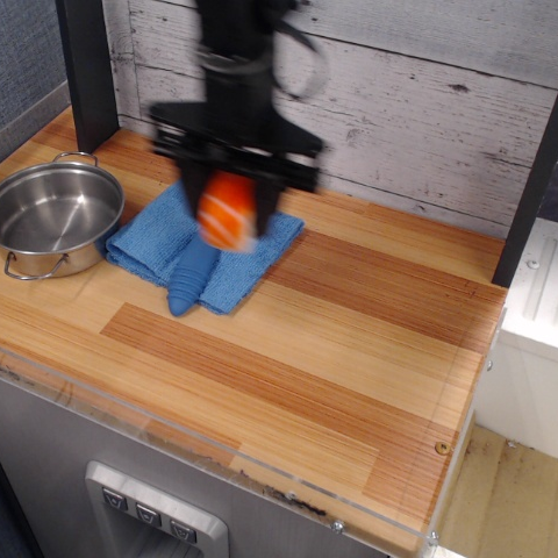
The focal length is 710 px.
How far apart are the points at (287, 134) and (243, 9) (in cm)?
7.8
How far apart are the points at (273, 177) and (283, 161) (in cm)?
1.1
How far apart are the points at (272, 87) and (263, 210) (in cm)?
6.8
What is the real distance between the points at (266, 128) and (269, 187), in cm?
3.2
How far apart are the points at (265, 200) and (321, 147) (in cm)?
4.5
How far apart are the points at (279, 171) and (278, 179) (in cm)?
0.4
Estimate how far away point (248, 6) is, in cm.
32.0
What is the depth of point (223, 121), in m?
0.371
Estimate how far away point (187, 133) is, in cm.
39.8
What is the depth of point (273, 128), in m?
0.384
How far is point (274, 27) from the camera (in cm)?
33.0
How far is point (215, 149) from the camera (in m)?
0.400
